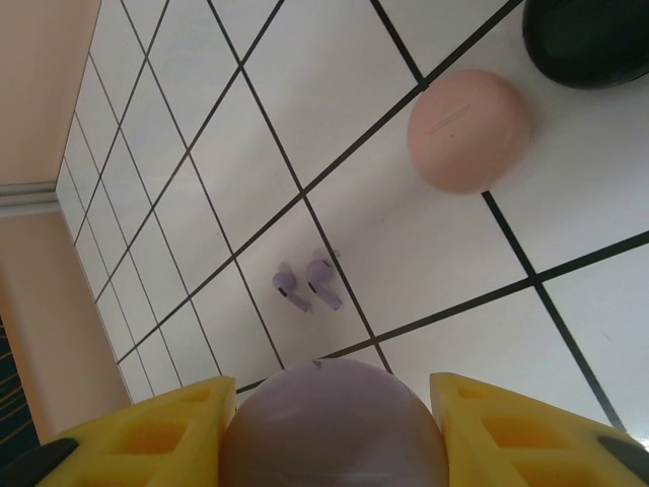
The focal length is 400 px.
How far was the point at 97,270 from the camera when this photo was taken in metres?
0.577

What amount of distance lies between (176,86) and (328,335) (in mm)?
238

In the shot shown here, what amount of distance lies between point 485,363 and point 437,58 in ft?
0.470

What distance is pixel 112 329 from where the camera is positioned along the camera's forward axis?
58.7 cm

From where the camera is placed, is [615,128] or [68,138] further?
[68,138]

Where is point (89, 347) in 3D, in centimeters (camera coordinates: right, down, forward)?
(-37.8, 16.1, 64.0)

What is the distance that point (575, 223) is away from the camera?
6.04 inches

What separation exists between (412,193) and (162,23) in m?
0.269

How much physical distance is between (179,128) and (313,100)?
0.160 meters

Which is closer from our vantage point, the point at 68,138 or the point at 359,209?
the point at 359,209

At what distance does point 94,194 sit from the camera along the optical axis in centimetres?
52.2

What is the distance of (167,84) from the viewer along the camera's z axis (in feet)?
1.115

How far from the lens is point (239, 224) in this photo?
1.009 ft

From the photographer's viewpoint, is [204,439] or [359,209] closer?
[204,439]

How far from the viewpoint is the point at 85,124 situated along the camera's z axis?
493 mm

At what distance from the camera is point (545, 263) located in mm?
164

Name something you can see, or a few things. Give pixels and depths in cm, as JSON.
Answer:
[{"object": "table", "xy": [193, 152], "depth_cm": 33.4}]

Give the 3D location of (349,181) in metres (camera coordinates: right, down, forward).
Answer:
(0.014, -0.037, 0.226)
